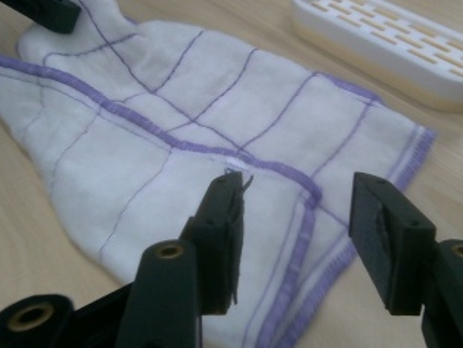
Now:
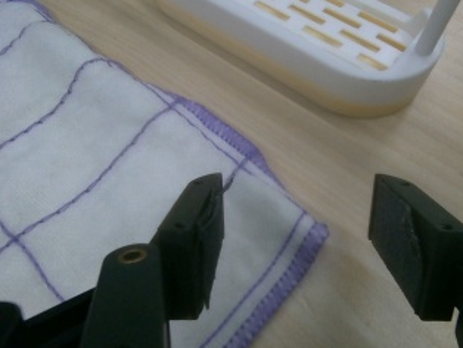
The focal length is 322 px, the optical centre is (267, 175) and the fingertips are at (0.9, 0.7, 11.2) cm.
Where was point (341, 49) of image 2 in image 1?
[436, 65]
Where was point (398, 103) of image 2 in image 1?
out of view
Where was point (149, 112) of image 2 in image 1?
[303, 76]
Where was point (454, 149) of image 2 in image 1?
out of view
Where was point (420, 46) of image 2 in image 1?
out of view
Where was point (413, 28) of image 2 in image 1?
out of view
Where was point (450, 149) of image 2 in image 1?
out of view
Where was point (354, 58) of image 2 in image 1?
[447, 71]
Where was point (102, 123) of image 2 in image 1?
[273, 84]
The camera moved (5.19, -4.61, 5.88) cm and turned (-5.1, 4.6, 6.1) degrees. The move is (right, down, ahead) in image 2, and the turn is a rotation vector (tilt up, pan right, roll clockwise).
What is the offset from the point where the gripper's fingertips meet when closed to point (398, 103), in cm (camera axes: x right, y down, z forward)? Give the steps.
In image 1: out of view, so can't triangulate
Depth by eye ≈ 14.7 cm
Right of the camera = (x - centre x) * depth / focal length = (398 - 267) * 14.7 / 322 = 6.0 cm
Down from the camera = (y - centre y) * depth / focal length = (103 - 175) * 14.7 / 322 = -3.3 cm
From the fingertips = (right, down, depth) - fingertips = (6.0, -3.3, 14.7) - (0.9, 0.7, 11.2) = (5.1, -4.0, 3.5) cm
Between the fingers? no
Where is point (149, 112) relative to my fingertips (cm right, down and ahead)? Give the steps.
In image 1: (303, 76)
Lens distortion: small
With the camera's turn undone = (303, 76) rotated by (5.1, -4.6, -6.1) degrees = (265, 42)
Shift in x = 265 - 149 = 116 px
Pixels from centre = 265 - 267 = -2 px
Depth = (focal length * move right - pixels from centre * move ahead) / shift = (322 * 5.19 - (-2) * 5.88) / 116 = (1671.18 - (-11.76)) / 116 = 1682.94 / 116 = 14.5 cm
Right of the camera = (x - centre x) * depth / focal length = (149 - 267) * 14.5 / 322 = -5.3 cm
Down from the camera = (y - centre y) * depth / focal length = (112 - 175) * 14.5 / 322 = -2.8 cm
From the fingertips = (right, down, depth) - fingertips = (-5.3, -2.8, 14.5) - (0.9, 0.7, 11.2) = (-6.2, -3.5, 3.3) cm
Between the fingers? no
